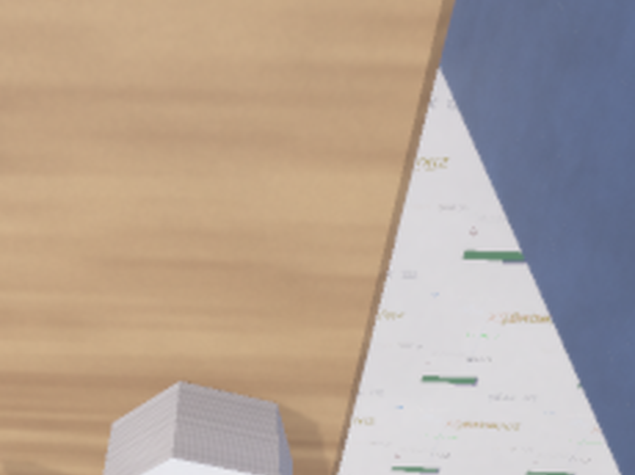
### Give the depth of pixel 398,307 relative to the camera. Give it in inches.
54

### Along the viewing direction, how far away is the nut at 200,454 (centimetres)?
11

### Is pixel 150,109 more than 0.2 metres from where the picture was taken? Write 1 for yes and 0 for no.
0

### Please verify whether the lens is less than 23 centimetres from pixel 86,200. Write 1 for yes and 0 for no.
1

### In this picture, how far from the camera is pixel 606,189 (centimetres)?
59

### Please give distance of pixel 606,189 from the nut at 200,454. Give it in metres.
0.54

